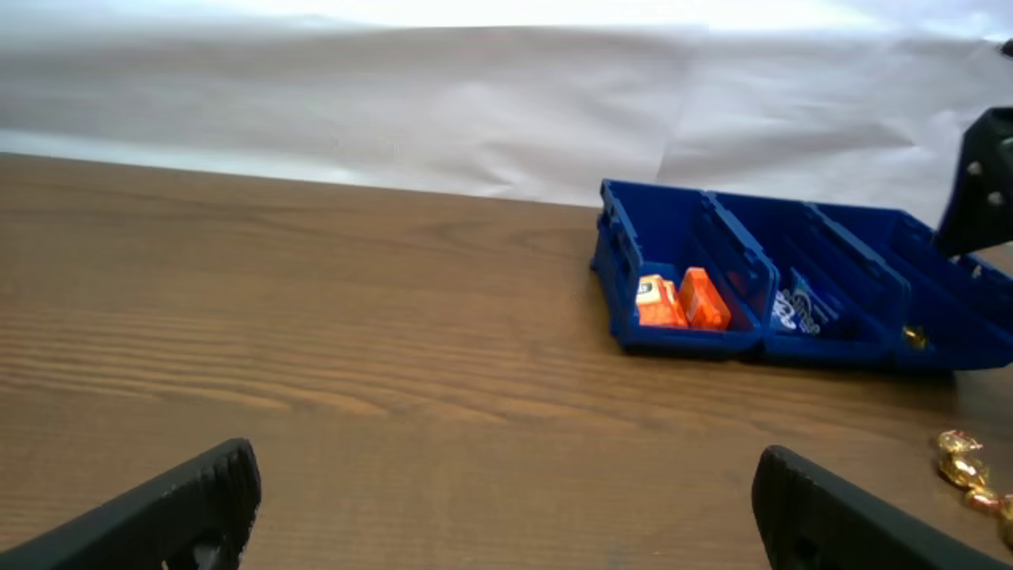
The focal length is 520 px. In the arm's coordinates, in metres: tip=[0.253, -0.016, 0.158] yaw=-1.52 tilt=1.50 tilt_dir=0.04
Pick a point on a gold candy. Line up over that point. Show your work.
Gold candy: at (955, 440)
Spot straight below the gripper: below the image
Gap right in the image ≈ 0.311 m
Gap up in the image ≈ 0.188 m
Image right, in the arm's axes = (cos(yaw), sin(yaw)) = (cos(-1.52), sin(-1.52)) = (0.051, -0.999)
Image up, in the arm's axes = (-sin(yaw), cos(yaw)) = (0.999, 0.051)
Move = gap right × image right + gap up × image up = 0.311 × (0.051, -0.999) + 0.188 × (0.999, 0.051) = (0.204, -0.301) m
Target = tip + move = (0.253, -0.016) + (0.204, -0.301) = (0.457, -0.317) m
Length of the move = √(0.204² + (-0.301)²) = 0.364 m
Lined up to begin with (within 0.02 m)? 0.364 ≥ 0.02, so no
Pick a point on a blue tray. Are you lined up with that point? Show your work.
Blue tray: at (860, 250)
Spot straight below the gripper: below the image
Gap right in the image ≈ 0.281 m
Gap up in the image ≈ 0.311 m
Image right, in the arm's axes = (cos(yaw), sin(yaw)) = (cos(-1.52), sin(-1.52)) = (0.051, -0.999)
Image up, in the arm's axes = (-sin(yaw), cos(yaw)) = (0.999, 0.051)
Move = gap right × image right + gap up × image up = 0.281 × (0.051, -0.999) + 0.311 × (0.999, 0.051) = (0.325, -0.265) m
Target = tip + move = (0.253, -0.016) + (0.325, -0.265) = (0.578, -0.281) m
Length of the move = √(0.325² + (-0.265)²) = 0.419 m
Lined up (within 0.02 m)? 0.419 ≥ 0.02, so no
